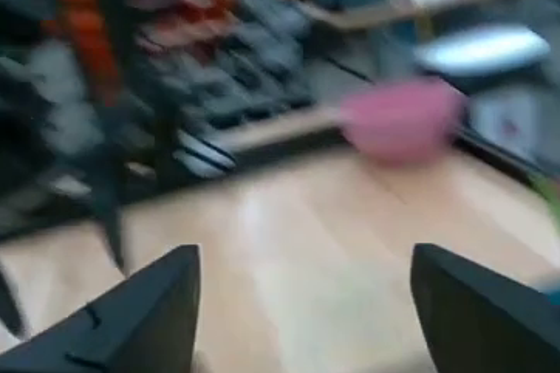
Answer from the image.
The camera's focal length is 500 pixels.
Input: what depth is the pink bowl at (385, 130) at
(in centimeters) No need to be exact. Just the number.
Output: 60
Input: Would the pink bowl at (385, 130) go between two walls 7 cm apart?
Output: no
